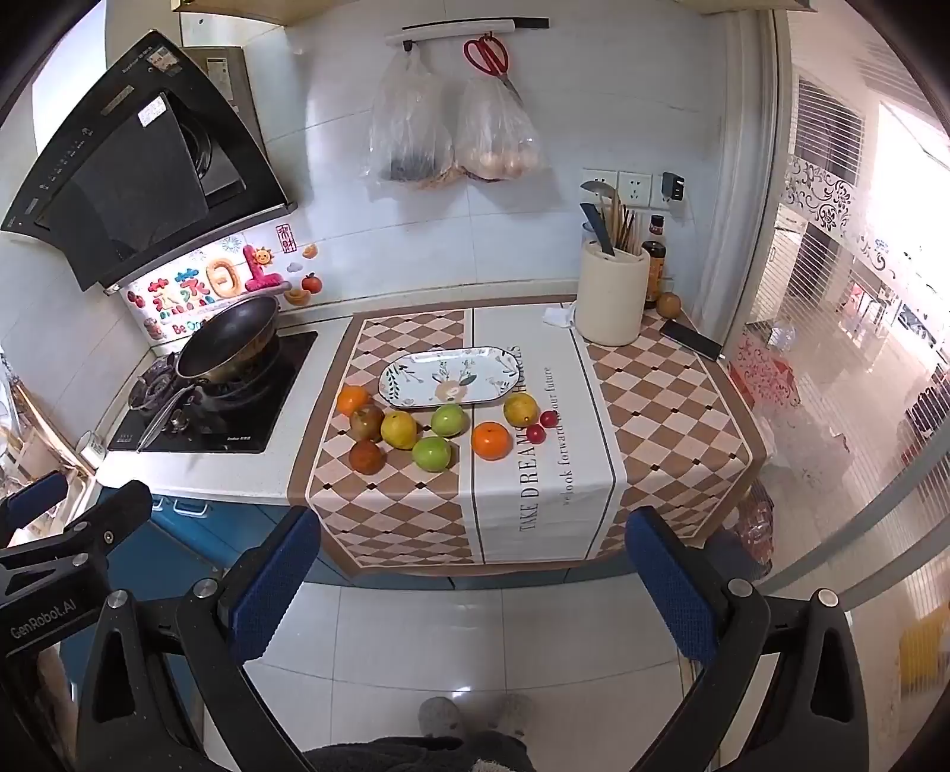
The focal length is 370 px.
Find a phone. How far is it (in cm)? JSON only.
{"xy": [674, 331], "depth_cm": 78.0}
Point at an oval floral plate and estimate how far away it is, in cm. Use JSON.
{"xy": [463, 376], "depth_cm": 73.9}
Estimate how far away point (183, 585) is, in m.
0.93
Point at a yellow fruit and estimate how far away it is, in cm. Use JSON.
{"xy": [397, 430], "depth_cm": 60.6}
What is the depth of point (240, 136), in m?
0.46
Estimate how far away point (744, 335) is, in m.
0.74
